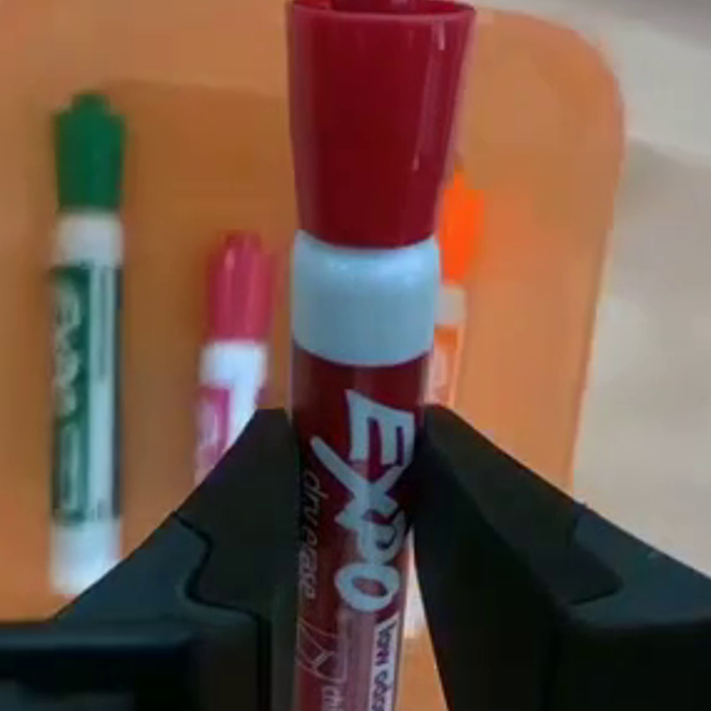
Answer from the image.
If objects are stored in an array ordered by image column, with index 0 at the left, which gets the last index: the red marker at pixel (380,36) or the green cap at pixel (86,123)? the red marker
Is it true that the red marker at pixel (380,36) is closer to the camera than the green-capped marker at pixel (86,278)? yes
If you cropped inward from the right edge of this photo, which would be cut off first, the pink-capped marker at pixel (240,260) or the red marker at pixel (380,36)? the red marker
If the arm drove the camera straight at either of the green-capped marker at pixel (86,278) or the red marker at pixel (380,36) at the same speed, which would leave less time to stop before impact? the red marker
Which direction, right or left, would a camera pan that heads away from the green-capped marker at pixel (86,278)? right
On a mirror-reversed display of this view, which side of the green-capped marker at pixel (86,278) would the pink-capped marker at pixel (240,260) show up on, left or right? left
